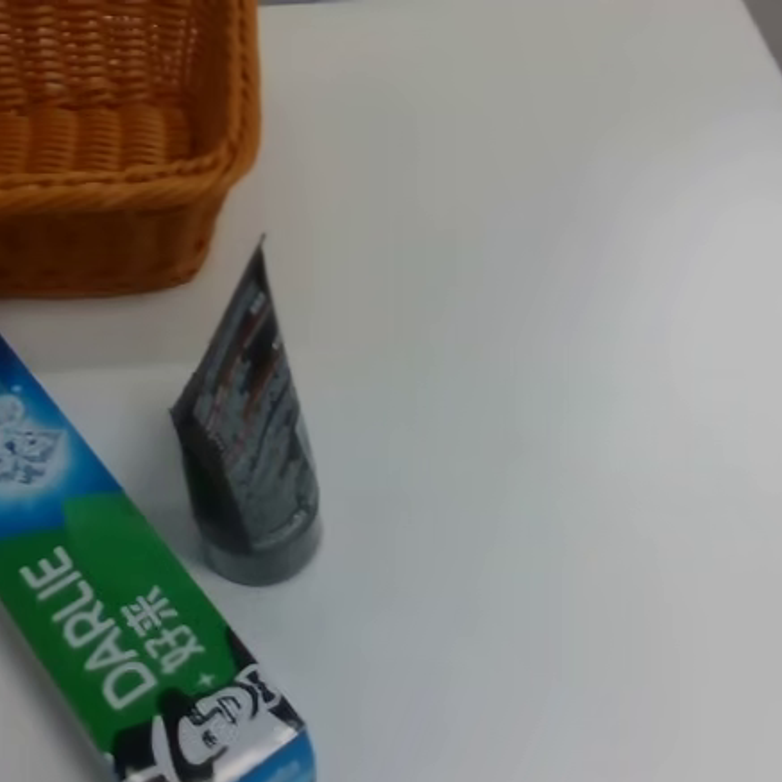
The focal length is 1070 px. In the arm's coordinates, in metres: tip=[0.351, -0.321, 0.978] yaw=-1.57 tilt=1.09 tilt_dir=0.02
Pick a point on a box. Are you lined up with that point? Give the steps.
Box: at (79, 566)
Going straight down, the gripper lands: below the picture
Error right in the picture ~ -0.106 m
Error up in the picture ~ 0.154 m
Picture right, in the arm's axes = (cos(yaw), sin(yaw)) = (cos(-1.57), sin(-1.57)) = (0.001, -1.000)
Picture up, in the arm's axes = (-sin(yaw), cos(yaw)) = (1.000, 0.001)
Move = error right * picture right + error up * picture up = -0.106 * (0.001, -1.000) + 0.154 * (1.000, 0.001) = (0.154, 0.106) m
New position = tip + move = (0.351, -0.321) + (0.154, 0.106) = (0.505, -0.215) m
Length of the move = sqrt(0.154**2 + 0.106**2) = 0.187 m
Lined up (within 0.02 m)? 0.187 >= 0.02, so no
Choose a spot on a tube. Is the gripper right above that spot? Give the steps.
Tube: at (246, 450)
Going straight down, the gripper lands: below the picture
Error right in the picture ~ -0.044 m
Error up in the picture ~ 0.168 m
Picture right, in the arm's axes = (cos(yaw), sin(yaw)) = (cos(-1.57), sin(-1.57)) = (0.001, -1.000)
Picture up, in the arm's axes = (-sin(yaw), cos(yaw)) = (1.000, 0.001)
Move = error right * picture right + error up * picture up = -0.044 * (0.001, -1.000) + 0.168 * (1.000, 0.001) = (0.168, 0.044) m
New position = tip + move = (0.351, -0.321) + (0.168, 0.044) = (0.519, -0.277) m
Length of the move = sqrt(0.168**2 + 0.044**2) = 0.174 m
Lined up (within 0.02 m)? 0.174 >= 0.02, so no
